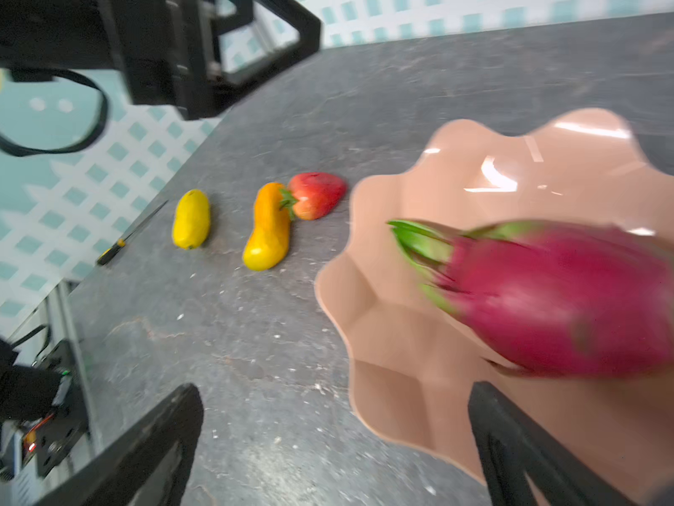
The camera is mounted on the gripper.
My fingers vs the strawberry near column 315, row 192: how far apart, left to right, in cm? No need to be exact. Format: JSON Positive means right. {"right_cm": -2}
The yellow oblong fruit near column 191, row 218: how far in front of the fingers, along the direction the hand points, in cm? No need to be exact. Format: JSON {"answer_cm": 34}
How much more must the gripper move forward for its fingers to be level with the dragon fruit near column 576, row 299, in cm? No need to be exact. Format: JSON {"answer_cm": 5}
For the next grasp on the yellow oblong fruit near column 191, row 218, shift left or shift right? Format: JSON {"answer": "left"}
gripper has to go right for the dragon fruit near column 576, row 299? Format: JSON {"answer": true}
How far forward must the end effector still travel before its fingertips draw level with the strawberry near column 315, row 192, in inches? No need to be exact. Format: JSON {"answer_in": 11}
